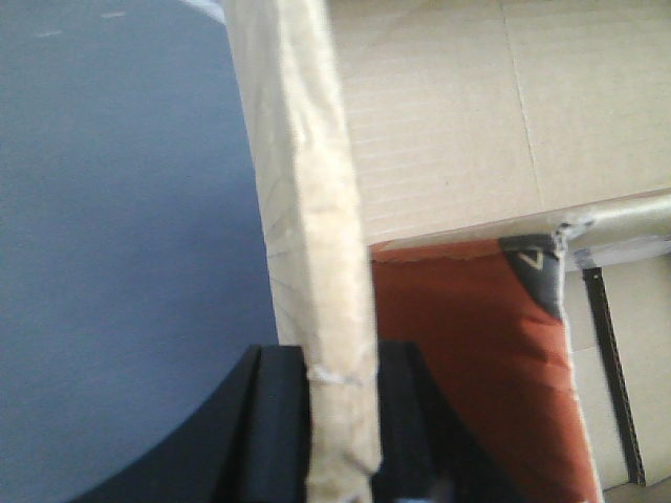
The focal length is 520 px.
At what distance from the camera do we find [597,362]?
0.296 m

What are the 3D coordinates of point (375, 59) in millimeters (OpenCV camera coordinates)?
(29, -92, 283)

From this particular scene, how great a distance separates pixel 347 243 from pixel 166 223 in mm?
484

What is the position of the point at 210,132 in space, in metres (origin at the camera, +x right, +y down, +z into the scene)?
(-0.134, -0.114, 0.616)

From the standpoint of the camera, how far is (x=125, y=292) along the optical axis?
49.2 centimetres

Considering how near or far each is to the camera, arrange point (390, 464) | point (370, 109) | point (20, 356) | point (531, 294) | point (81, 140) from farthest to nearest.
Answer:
point (81, 140), point (20, 356), point (370, 109), point (531, 294), point (390, 464)

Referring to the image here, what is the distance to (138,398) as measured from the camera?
17.67 inches

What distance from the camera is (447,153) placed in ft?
0.949

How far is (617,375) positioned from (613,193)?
0.105 m

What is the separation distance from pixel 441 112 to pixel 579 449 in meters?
0.207

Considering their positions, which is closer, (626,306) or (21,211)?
(626,306)

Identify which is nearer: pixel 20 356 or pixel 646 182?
pixel 646 182

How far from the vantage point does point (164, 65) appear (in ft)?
2.143

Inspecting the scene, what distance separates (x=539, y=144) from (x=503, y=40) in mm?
63

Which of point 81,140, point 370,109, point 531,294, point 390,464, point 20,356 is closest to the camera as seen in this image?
point 390,464

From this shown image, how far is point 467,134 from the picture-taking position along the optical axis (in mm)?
292

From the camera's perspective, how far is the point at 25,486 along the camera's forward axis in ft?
1.310

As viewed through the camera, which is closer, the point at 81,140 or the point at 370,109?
the point at 370,109

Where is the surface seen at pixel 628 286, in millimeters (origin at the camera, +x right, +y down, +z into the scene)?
(178, 34, 304)

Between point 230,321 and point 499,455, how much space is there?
0.384 m

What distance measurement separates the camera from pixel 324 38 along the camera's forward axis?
9.5 centimetres

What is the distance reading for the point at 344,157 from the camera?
0.093m

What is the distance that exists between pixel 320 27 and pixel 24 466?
0.445 meters
